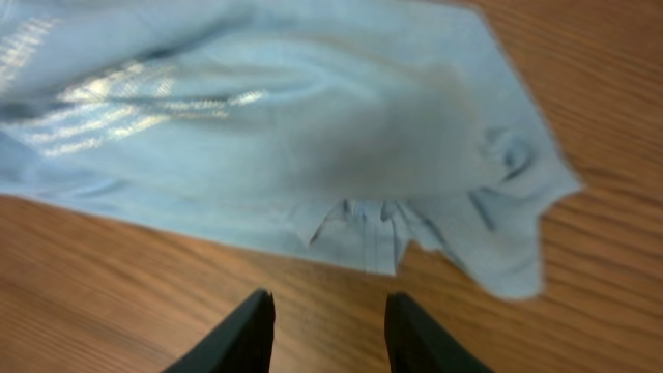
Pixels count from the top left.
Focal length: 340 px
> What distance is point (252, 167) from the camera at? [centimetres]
18.7 centimetres
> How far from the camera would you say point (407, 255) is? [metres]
0.183 metres
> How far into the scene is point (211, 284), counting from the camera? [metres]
0.193 metres
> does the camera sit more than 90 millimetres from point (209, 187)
yes
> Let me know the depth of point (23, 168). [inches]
7.8 inches
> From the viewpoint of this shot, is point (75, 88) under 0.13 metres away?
no
